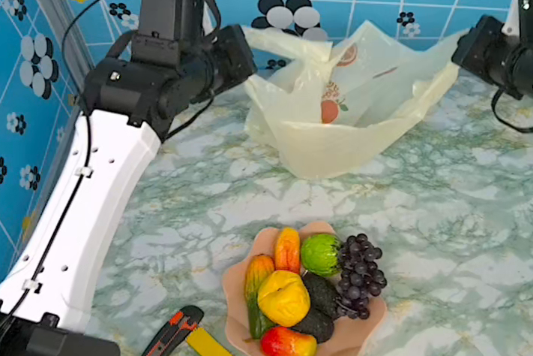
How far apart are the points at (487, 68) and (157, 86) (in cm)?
37.3
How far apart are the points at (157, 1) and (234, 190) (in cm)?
56.7
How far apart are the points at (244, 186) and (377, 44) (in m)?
0.415
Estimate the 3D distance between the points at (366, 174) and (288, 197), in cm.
15.6
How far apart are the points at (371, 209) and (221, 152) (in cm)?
31.8
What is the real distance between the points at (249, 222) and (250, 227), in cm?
0.9
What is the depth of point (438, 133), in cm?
112.6
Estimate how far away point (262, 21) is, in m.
1.167
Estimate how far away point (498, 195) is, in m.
1.037
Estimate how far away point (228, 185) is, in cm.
104.8
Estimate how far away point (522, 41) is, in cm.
55.9
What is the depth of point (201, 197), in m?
1.042
